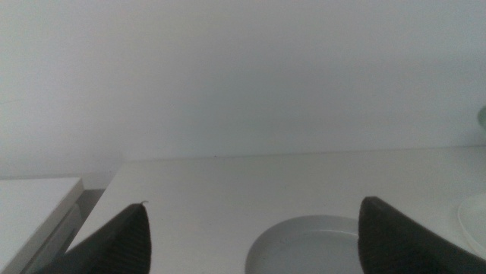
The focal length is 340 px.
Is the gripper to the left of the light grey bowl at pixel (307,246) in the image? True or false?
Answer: true
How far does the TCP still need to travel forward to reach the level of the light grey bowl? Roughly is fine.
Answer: 24 centimeters
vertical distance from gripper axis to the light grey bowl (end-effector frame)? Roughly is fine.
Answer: down by 20 centimeters
